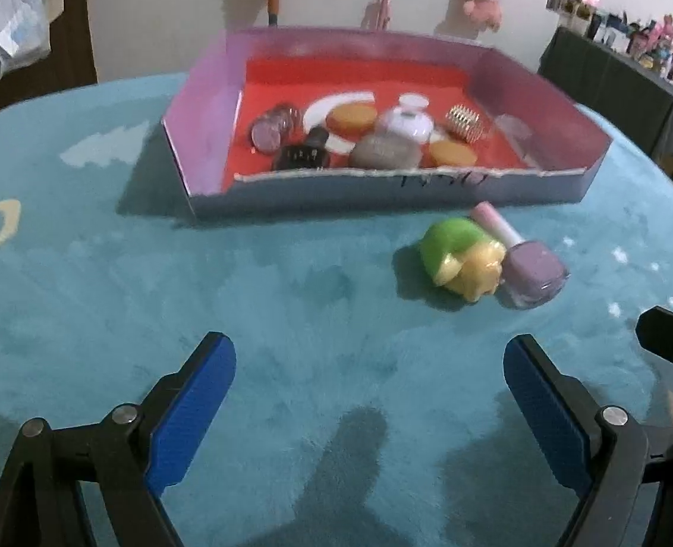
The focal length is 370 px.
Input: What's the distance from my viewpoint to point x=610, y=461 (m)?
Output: 0.050m
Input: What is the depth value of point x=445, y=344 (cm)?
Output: 17.7cm
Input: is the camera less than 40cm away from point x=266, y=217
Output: yes
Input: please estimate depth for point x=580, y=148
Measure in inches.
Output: 10.0in
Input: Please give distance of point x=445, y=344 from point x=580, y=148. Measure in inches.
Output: 8.8in
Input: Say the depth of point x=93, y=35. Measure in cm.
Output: 89.7cm
